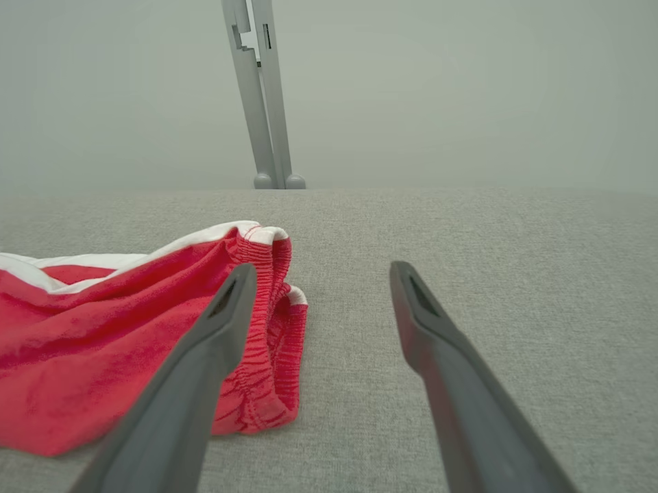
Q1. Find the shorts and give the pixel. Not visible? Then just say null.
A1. (77, 357)

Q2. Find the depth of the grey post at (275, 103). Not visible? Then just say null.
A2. 0.595 meters

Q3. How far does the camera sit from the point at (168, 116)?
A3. 0.628 meters

